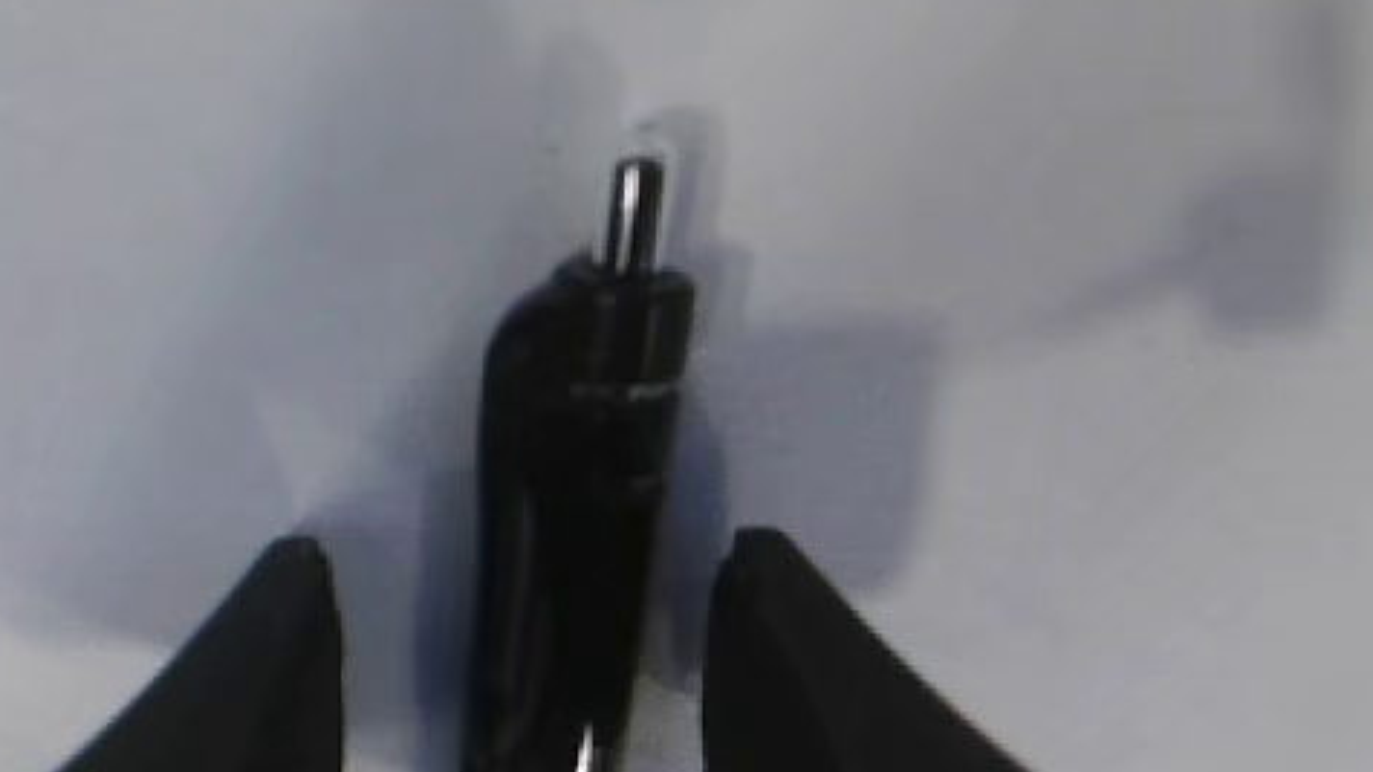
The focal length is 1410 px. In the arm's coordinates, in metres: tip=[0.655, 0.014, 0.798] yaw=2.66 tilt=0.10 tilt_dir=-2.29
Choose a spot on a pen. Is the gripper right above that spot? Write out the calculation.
Pen: pixel (576, 478)
Going straight down, the gripper lands at: (515, 575)
Error right in the picture: about 0.004 m
Error up in the picture: about 0.013 m
Picture right, in the arm's axes = (cos(yaw), sin(yaw)) = (cos(2.66), sin(2.66)) = (-0.886, 0.463)
Picture up, in the arm's axes = (-sin(yaw), cos(yaw)) = (-0.463, -0.886)
Move = error right * picture right + error up * picture up = 0.004 * (-0.886, 0.463) + 0.013 * (-0.463, -0.886) = (-0.010, -0.010) m
Target = tip + move = (0.655, 0.014) + (-0.010, -0.010) = (0.645, 0.004) m
Distance to move = sqrt((-0.010)^2 + (-0.010)^2) = 0.014 m
Lined up (within 0.02 m)? 0.014 < 0.02, so yes
